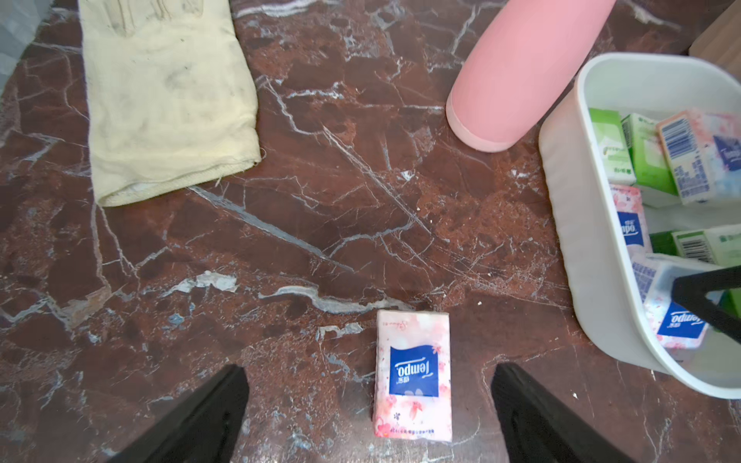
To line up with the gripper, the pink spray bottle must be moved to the left in this image.
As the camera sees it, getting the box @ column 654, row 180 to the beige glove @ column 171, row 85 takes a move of 43.6 cm left, 8.3 cm up and 0.9 cm forward.
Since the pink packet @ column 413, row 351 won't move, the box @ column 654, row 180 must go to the left in the image to meet it.
